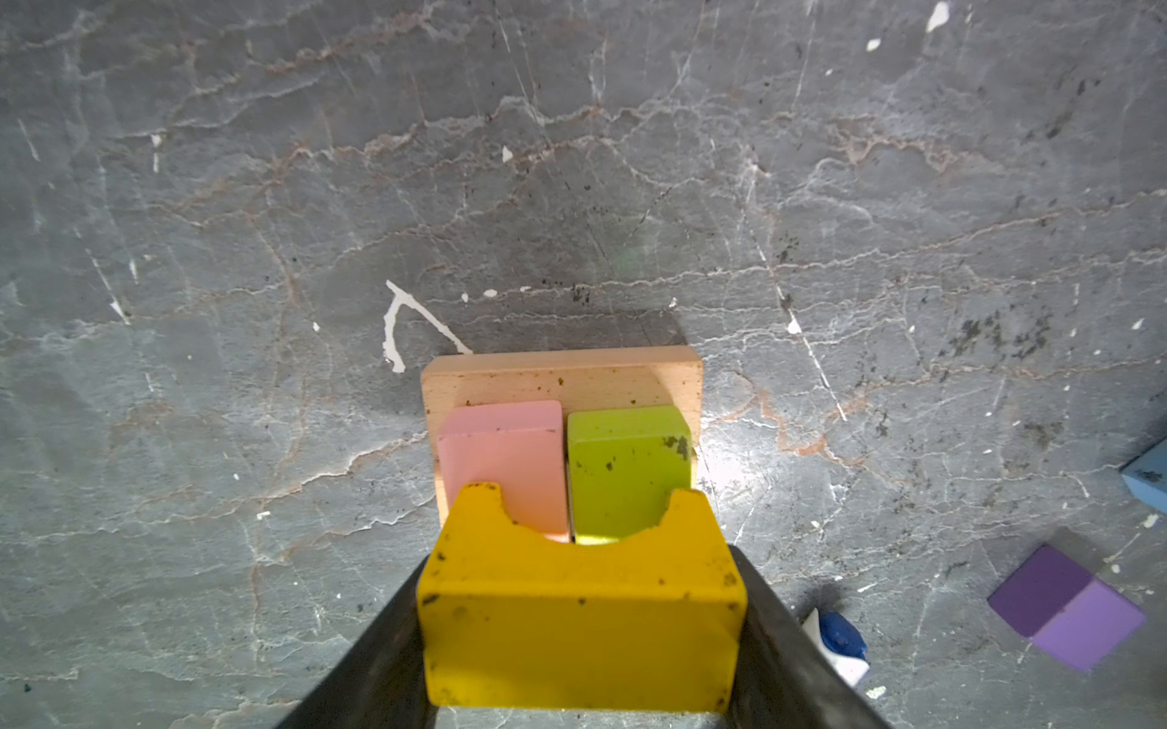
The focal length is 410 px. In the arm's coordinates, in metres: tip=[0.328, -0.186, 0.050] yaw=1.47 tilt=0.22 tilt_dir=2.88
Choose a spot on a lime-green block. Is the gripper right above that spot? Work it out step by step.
Lime-green block: at (629, 449)
Where the gripper would land: (579, 581)
Offset right in the image ≈ 0.013 m
Offset up in the image ≈ 0.025 m
Image right, in the arm's axes = (cos(yaw), sin(yaw)) = (cos(1.47), sin(1.47)) = (0.101, 0.995)
Image up, in the arm's axes = (-sin(yaw), cos(yaw)) = (-0.995, 0.101)
Move = offset right · image right + offset up · image up = 0.013 · (0.101, 0.995) + 0.025 · (-0.995, 0.101) = (-0.024, 0.015) m
New position = tip + move = (0.328, -0.186) + (-0.024, 0.015) = (0.304, -0.171) m
Length of the move = √((-0.024)² + 0.015²) = 0.028 m
Lined up (within 0.02 m)? 0.028 ≥ 0.02, so no
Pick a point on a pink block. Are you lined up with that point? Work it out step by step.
Pink block: at (500, 444)
Where the gripper would land: (579, 581)
Offset right in the image ≈ -0.018 m
Offset up in the image ≈ 0.027 m
Image right, in the arm's axes = (cos(yaw), sin(yaw)) = (cos(1.47), sin(1.47)) = (0.101, 0.995)
Image up, in the arm's axes = (-sin(yaw), cos(yaw)) = (-0.995, 0.101)
Move = offset right · image right + offset up · image up = -0.018 · (0.101, 0.995) + 0.027 · (-0.995, 0.101) = (-0.029, -0.015) m
New position = tip + move = (0.328, -0.186) + (-0.029, -0.015) = (0.299, -0.201) m
Length of the move = √((-0.029)² + (-0.015)²) = 0.033 m
Lined up (within 0.02 m)? 0.033 ≥ 0.02, so no
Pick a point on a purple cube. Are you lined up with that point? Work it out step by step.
Purple cube: at (1059, 605)
Where the gripper would land: (579, 581)
Offset right in the image ≈ 0.162 m
Offset up in the image ≈ -0.043 m
Image right, in the arm's axes = (cos(yaw), sin(yaw)) = (cos(1.47), sin(1.47)) = (0.101, 0.995)
Image up, in the arm's axes = (-sin(yaw), cos(yaw)) = (-0.995, 0.101)
Move = offset right · image right + offset up · image up = 0.162 · (0.101, 0.995) + (-0.043) · (-0.995, 0.101) = (0.059, 0.157) m
New position = tip + move = (0.328, -0.186) + (0.059, 0.157) = (0.387, -0.029) m
Length of the move = √(0.059² + 0.157²) = 0.168 m
Lined up (within 0.02 m)? 0.168 ≥ 0.02, so no
